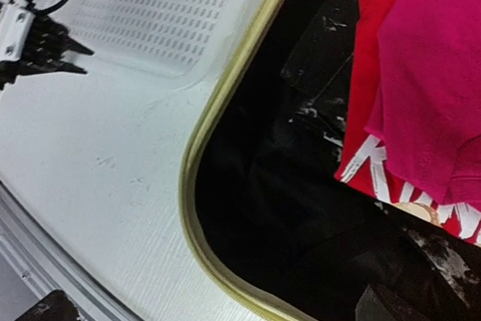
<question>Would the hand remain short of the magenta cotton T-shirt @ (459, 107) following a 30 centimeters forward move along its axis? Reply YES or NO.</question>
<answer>NO</answer>
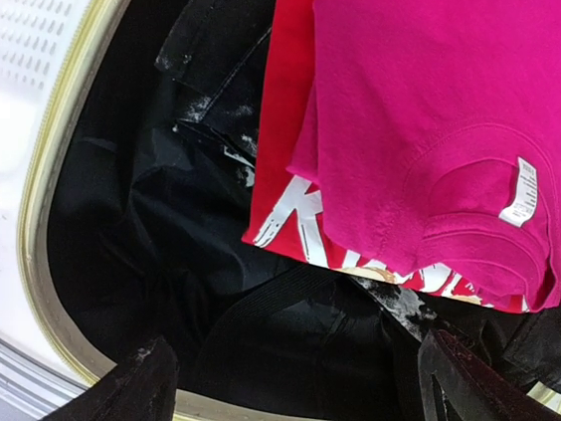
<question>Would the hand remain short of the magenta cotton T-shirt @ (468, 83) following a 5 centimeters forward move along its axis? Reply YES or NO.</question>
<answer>YES</answer>
